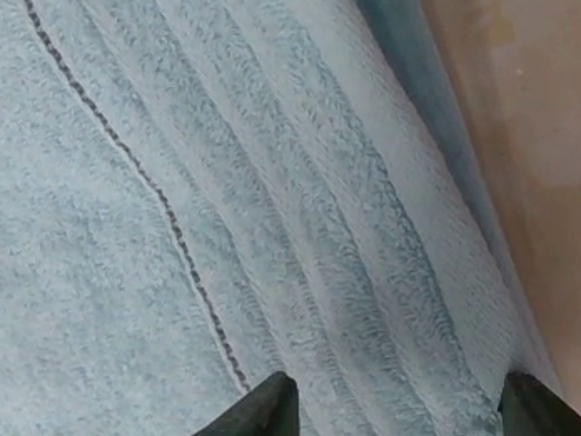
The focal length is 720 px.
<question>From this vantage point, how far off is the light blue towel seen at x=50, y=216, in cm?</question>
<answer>19.4 cm</answer>
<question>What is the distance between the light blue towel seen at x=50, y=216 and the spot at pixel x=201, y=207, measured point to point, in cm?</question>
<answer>4.6 cm</answer>
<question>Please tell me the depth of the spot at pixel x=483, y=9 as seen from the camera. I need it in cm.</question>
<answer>13.1 cm</answer>
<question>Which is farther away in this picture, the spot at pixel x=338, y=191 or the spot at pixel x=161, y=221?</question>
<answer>The spot at pixel x=161, y=221</answer>
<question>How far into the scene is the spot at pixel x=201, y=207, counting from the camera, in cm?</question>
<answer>17.0 cm</answer>
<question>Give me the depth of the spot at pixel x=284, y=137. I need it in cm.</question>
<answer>15.5 cm</answer>
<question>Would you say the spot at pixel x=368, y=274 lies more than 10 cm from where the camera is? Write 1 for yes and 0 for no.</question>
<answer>1</answer>
